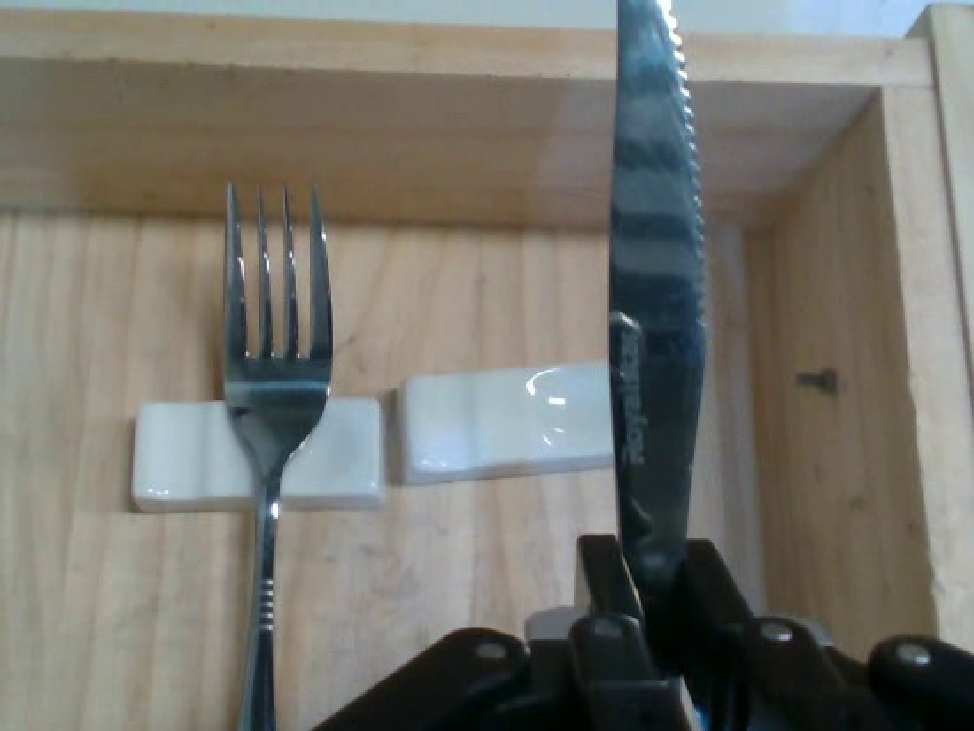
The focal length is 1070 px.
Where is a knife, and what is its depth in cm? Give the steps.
Pixel: (656, 186)
Endpoints: (610, 303), (702, 303)
Span in pixels = 702 - 610 = 92 px
True span ≈ 1.4 cm
Distance = focal length * true span / span in pixels = 1070 * 1.4 / 92 = 16.3 cm
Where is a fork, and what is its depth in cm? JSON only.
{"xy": [278, 388], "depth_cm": 32.7}
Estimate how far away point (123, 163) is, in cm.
33.0
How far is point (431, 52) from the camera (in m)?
0.284
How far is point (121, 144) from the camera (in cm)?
31.9
